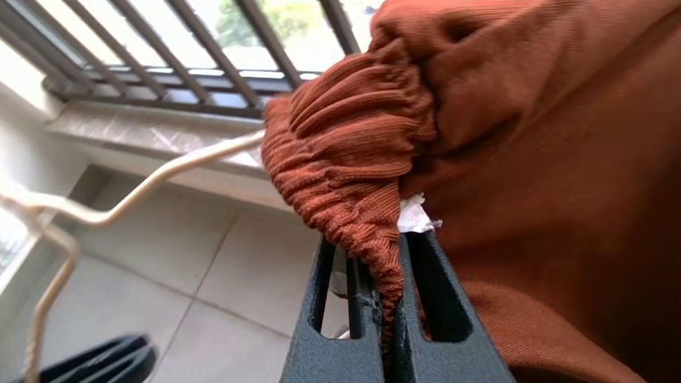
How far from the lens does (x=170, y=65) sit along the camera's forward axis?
82.5 centimetres

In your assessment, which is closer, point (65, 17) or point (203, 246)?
point (65, 17)

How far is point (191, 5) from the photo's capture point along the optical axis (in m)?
0.690

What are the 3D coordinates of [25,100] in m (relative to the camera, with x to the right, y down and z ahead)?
(-0.773, -0.224, 1.129)

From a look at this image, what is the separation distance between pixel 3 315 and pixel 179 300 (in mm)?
583

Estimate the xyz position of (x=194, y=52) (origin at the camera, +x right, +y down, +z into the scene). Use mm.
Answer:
(-264, -252, 847)

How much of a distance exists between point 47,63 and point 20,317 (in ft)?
2.364

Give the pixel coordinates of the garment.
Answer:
(572,158)

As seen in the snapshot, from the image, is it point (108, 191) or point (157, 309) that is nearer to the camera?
point (157, 309)

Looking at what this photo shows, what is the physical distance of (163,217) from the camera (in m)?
1.247

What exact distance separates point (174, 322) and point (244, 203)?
0.328 m

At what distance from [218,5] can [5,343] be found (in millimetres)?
1177

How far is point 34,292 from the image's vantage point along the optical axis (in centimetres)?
131.0

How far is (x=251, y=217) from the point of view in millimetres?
1129

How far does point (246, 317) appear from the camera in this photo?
1000 mm

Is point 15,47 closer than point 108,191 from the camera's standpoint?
Yes

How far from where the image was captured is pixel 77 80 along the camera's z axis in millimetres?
1113

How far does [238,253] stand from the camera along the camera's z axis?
3.582ft
